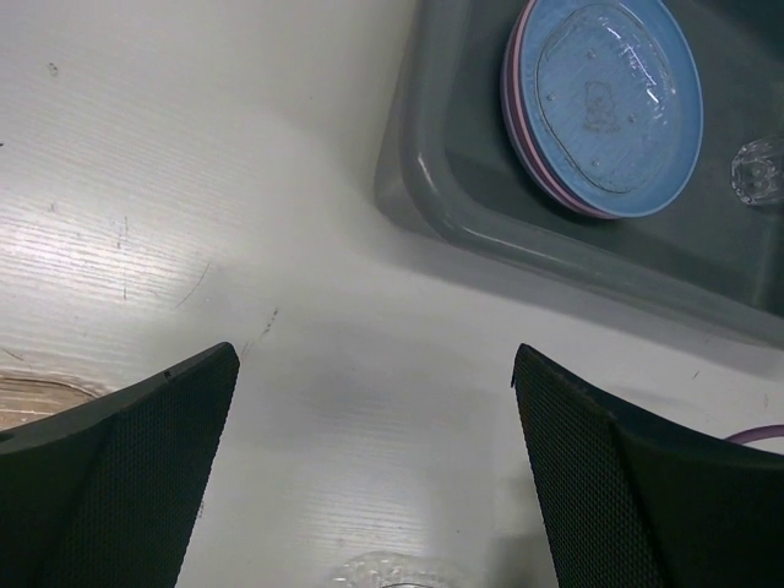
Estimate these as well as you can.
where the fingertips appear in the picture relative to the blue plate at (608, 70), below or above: below
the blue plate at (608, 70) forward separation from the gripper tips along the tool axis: 12.8 inches
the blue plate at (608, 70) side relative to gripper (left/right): right
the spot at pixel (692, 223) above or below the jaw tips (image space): above
